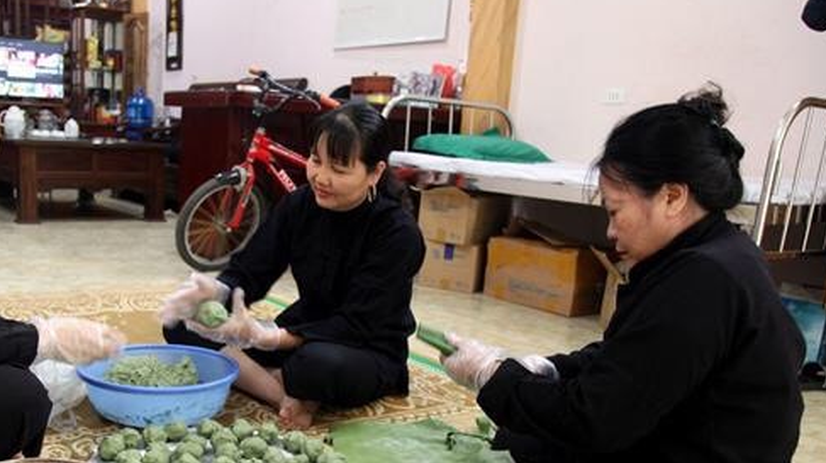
Input: What distance is the green sticky rice dough at (151,372) from the camera at (m)?
Output: about 2.48 m
Input: quick q: the woman wearing white gloves at (652,394) under 3 m from the cam? Return a boolean.
Output: true
Input: the depth at the cardboard box at (545,275) (m)?
Output: about 4.03 m
Input: Which one is deeper in the image, the spot at pixel (370,338) or the spot at pixel (524,95)?
Output: the spot at pixel (524,95)
